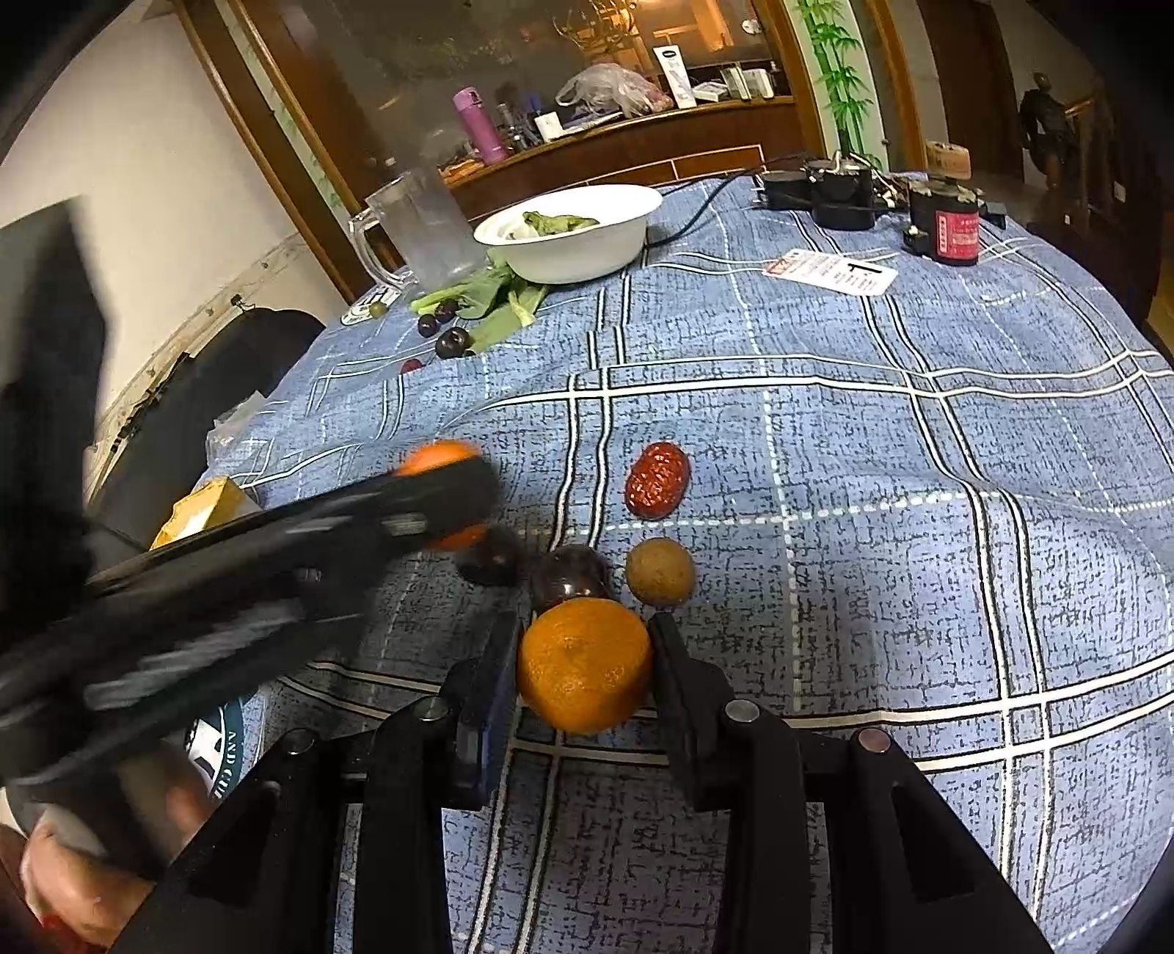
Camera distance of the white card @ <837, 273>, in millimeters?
226
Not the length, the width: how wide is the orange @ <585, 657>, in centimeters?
3.1
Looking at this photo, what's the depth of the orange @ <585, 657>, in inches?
3.8
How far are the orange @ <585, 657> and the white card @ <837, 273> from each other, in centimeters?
27.8
